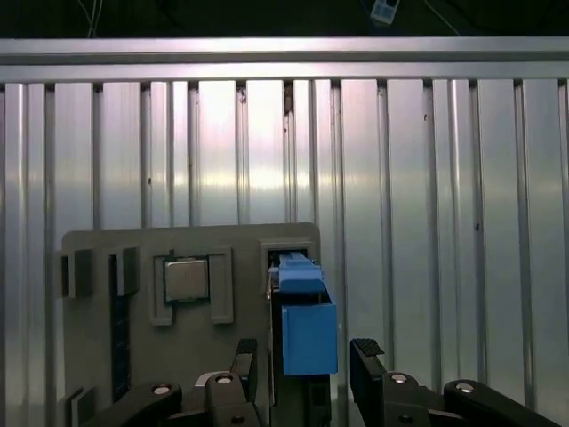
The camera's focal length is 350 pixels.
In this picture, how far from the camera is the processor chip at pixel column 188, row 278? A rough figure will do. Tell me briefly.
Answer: The depth is 273 mm.
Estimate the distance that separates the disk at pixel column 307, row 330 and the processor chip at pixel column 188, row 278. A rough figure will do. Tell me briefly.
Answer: Straight line: 163 mm.
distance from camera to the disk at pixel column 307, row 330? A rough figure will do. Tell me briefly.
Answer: 133 mm or so.
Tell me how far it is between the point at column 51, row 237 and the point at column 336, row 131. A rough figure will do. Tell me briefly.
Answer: My estimate is 256 mm.
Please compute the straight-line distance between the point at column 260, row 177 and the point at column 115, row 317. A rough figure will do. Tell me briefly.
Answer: Straight line: 155 mm.
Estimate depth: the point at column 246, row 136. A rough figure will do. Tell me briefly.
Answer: About 299 mm from the camera.
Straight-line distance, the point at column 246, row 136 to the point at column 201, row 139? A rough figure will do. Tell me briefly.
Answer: I'd say 38 mm.
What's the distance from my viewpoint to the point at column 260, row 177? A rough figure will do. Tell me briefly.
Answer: I'd say 296 mm.
